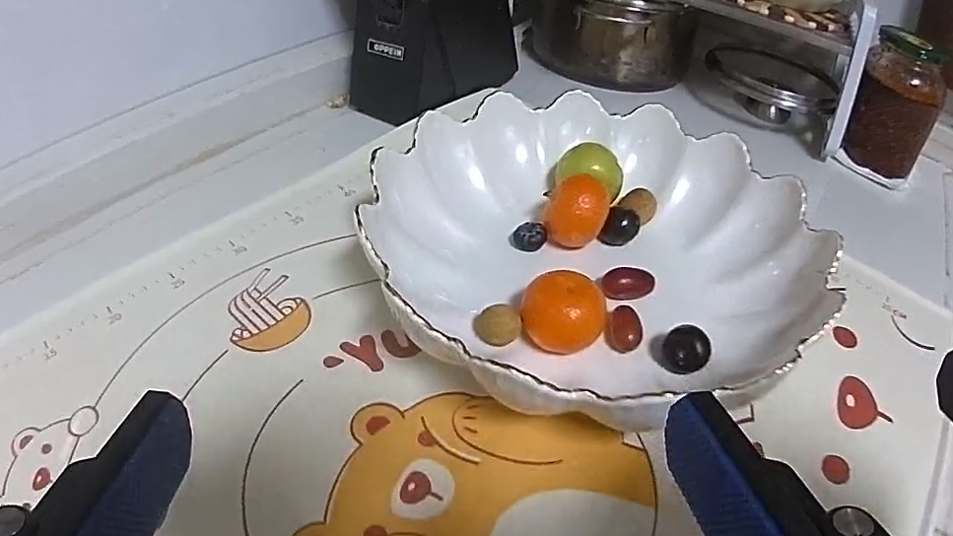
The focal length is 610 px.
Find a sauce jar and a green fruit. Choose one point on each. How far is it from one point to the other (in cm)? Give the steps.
Sauce jar: at (894, 102), depth ~ 45.7 cm
Green fruit: at (588, 168), depth ~ 40.1 cm
Offset in the image plane ~ 35.8 cm
Depth offset = 45.7 - 40.1 = 5.6 cm
Total distance = sqrt(offset in the image plane**2 + depth offset**2) = sqrt(35.8**2 + 5.6**2) = 36.2 cm
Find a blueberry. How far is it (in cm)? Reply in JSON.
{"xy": [529, 235], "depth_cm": 38.7}
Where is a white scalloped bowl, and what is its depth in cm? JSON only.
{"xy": [761, 228], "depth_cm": 36.5}
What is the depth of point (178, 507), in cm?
24.8
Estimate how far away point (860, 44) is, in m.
0.436
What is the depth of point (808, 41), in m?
0.476
